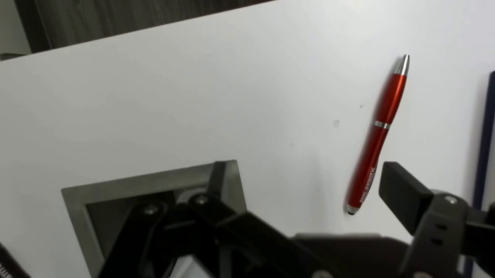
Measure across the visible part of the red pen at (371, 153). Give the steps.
True span ≈ 13.8 cm
Endpoints: (350, 214), (406, 54)
Span in the image = √((406 - 350)² + (214 - 54)²) = 170 px
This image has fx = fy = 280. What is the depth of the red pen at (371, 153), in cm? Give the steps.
Distance from the camera = focal length · true span / span in the image = 280 · 13.8 / 170 = 22.7 cm
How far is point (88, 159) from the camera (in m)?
0.252
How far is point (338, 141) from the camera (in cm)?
23.8
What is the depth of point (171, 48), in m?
0.227
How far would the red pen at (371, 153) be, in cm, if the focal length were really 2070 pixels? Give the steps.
Distance from the camera = focal length · true span / span in the image = 2070 · 13.8 / 170 = 168.0 cm
